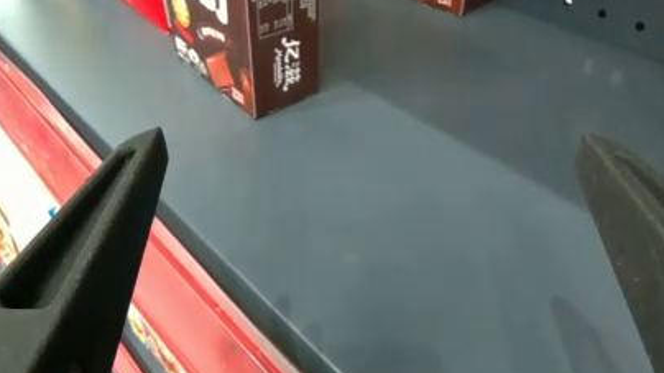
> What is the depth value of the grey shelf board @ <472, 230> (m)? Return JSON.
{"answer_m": 0.232}
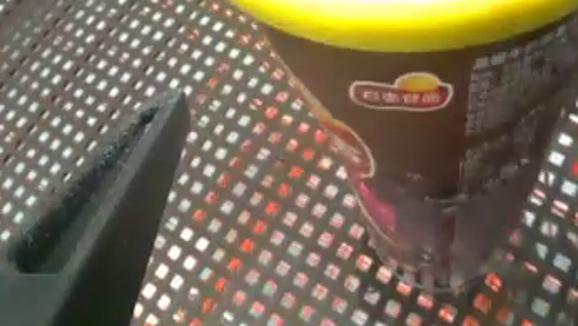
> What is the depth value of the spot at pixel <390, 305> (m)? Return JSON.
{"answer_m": 0.252}
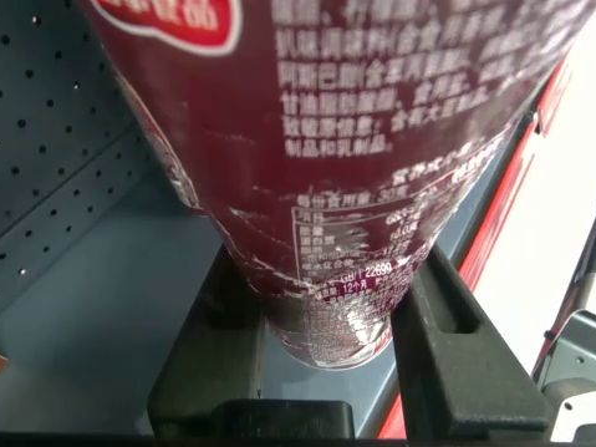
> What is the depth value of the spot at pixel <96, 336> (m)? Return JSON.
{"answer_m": 0.299}
